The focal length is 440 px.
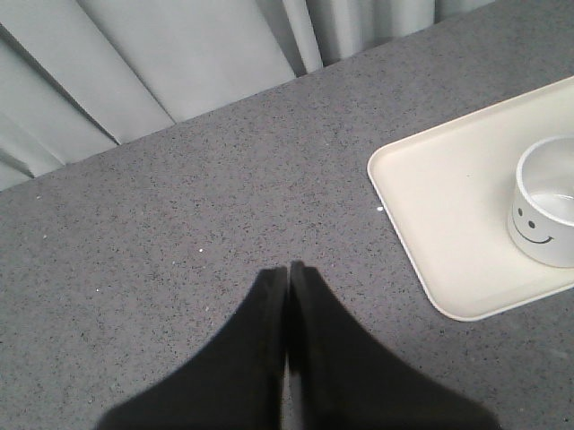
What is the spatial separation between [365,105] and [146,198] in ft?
1.036

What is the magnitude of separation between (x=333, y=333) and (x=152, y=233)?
50.3 centimetres

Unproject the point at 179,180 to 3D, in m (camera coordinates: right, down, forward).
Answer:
(-0.145, -0.019, 0.590)

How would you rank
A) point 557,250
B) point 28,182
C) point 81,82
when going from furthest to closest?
point 28,182
point 81,82
point 557,250

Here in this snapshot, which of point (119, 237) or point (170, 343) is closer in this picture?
point (170, 343)

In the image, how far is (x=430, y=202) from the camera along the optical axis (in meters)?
0.480

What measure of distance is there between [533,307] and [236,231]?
313 millimetres

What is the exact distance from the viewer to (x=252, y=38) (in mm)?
580

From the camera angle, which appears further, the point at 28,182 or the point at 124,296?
the point at 28,182

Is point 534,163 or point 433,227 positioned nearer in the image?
point 534,163

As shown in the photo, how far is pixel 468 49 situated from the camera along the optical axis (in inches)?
23.25

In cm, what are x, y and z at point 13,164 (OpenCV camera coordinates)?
(-39.5, -4.4, 63.8)

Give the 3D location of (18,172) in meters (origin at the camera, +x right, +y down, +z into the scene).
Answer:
(-0.395, -0.033, 0.650)

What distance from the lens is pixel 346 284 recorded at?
1.491ft

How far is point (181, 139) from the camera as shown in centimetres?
63.3

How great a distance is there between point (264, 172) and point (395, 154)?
0.165m

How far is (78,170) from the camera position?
649 millimetres

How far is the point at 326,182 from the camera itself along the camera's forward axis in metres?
0.531

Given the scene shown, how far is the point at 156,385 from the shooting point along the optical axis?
64mm

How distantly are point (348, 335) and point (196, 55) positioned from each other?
55.6cm

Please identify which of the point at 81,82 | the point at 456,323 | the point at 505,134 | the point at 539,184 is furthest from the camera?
the point at 81,82

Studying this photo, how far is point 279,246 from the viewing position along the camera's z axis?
497 mm

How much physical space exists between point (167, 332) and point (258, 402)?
1.469 ft
